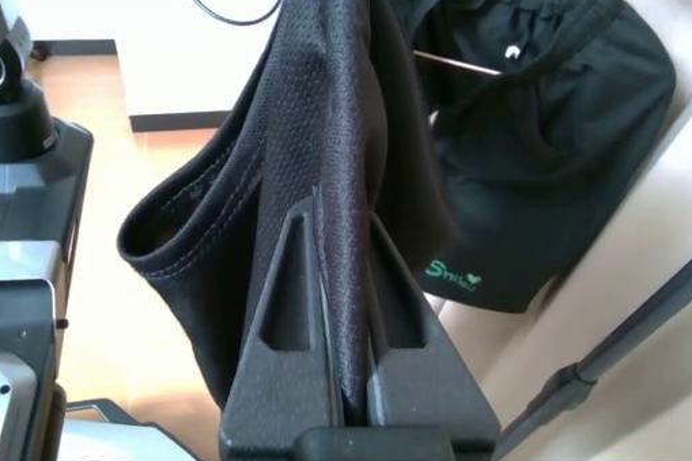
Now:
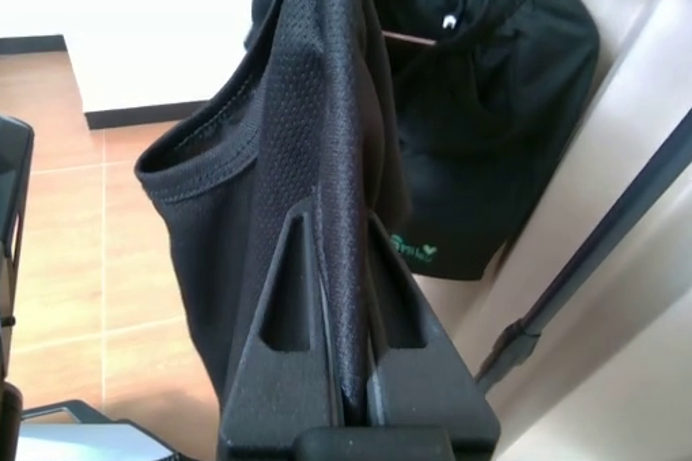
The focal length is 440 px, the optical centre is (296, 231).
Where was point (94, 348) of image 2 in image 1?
[124, 348]
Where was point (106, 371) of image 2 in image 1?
[137, 374]
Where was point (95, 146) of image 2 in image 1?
[137, 149]
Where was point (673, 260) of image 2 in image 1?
out of view
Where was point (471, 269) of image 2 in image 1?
[515, 302]
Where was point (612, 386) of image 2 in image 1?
[666, 440]
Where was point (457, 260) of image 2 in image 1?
[502, 292]
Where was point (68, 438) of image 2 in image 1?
[96, 436]
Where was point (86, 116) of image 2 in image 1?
[130, 119]
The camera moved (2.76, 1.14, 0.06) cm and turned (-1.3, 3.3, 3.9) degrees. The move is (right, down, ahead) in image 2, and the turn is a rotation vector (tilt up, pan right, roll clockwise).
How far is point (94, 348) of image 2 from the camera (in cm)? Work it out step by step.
In image 1: (124, 348)
Lens distortion: small
Corrected for the turn = (124, 348) rotated by (1.3, -3.3, -3.9) degrees = (104, 353)
Disparity in x = 104 - 94 = 10 px
Pixels from centre = 104 - 296 = -192 px
Depth = (focal length * move right - pixels from centre * move ahead) / disparity = (440 * 2.76 - (-192) * 0.06) / 10 = (1214.4 - (-11.52)) / 10 = 1225.92 / 10 = 122.6 cm
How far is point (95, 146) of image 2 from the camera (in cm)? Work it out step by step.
In image 1: (137, 149)
Lens distortion: small
Corrected for the turn = (137, 149) rotated by (1.3, -3.3, -3.9) degrees = (101, 149)
Disparity in x = 101 - 95 = 6 px, too small to triangulate
Estimated depth ≈ 183.3 cm
